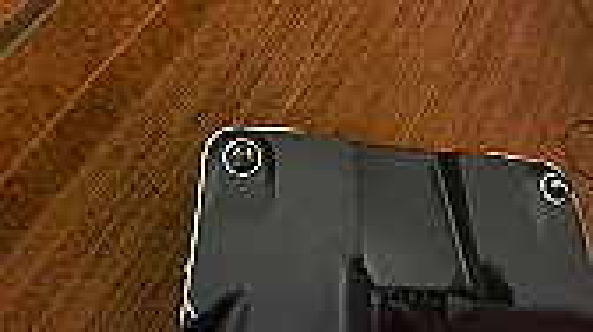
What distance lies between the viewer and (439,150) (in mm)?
872

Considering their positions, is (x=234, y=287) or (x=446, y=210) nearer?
(x=234, y=287)

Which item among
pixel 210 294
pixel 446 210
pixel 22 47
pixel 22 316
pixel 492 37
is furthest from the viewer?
pixel 492 37

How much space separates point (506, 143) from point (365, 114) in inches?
17.68

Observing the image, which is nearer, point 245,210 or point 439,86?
point 245,210

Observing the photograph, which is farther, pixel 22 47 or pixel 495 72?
pixel 495 72

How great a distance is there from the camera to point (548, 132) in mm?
984

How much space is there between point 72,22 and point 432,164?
83.7 cm

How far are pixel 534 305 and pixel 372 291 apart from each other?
269 mm

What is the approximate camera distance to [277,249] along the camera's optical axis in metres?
0.422

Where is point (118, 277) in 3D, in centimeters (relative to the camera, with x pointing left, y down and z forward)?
(35.0, 21.9, 62.9)

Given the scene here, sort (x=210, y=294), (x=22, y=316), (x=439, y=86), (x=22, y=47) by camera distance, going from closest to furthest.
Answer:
(x=210, y=294) < (x=22, y=316) < (x=22, y=47) < (x=439, y=86)

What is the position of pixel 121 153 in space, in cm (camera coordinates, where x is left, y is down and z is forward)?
(37.4, -2.6, 68.6)

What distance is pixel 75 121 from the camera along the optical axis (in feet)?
2.244

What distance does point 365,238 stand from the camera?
0.479m

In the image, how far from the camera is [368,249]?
0.474 m

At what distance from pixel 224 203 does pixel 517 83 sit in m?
1.024

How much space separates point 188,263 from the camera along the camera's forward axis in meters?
0.398

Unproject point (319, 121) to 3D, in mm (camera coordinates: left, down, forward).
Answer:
(-58, -111, 804)

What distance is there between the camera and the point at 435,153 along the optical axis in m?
0.566

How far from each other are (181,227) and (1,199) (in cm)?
34.4

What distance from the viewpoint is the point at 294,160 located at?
1.538 ft

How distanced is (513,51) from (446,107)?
1.183 ft
